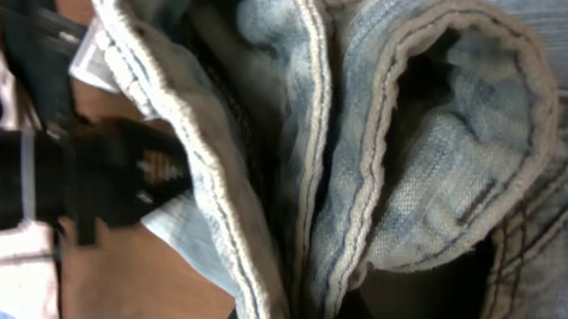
Please tell me whether the surface at (159, 230) or the surface at (100, 91) is farther from the camera. The surface at (100, 91)
Please tell me whether the surface at (63, 17) or the surface at (302, 248) is farther from the camera. The surface at (63, 17)
Please tell me whether the surface at (90, 154) or the surface at (70, 242) is farther from the camera. The surface at (70, 242)
At what distance from the camera does the surface at (39, 237) appear? Use inches. 17.7 inches
